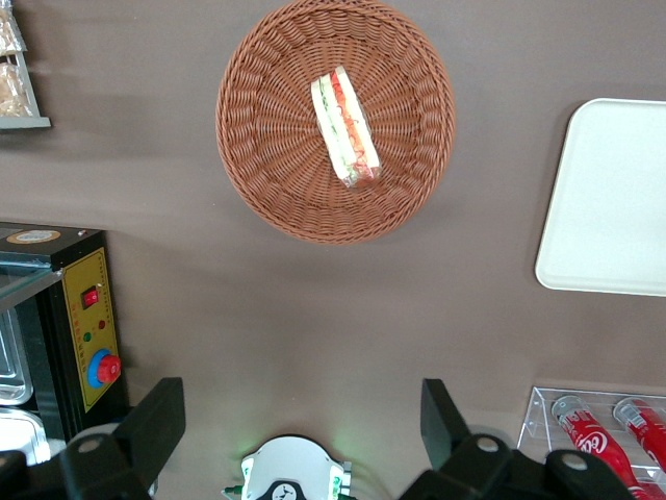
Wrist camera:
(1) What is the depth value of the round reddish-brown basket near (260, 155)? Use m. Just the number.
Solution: 0.552
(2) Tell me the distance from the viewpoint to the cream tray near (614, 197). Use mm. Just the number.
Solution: 556
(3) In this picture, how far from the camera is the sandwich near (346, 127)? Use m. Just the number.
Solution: 0.455
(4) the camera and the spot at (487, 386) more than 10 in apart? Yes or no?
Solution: Yes.
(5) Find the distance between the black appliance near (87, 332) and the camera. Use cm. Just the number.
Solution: 56.8
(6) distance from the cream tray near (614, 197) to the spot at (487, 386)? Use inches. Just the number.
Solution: 13.6
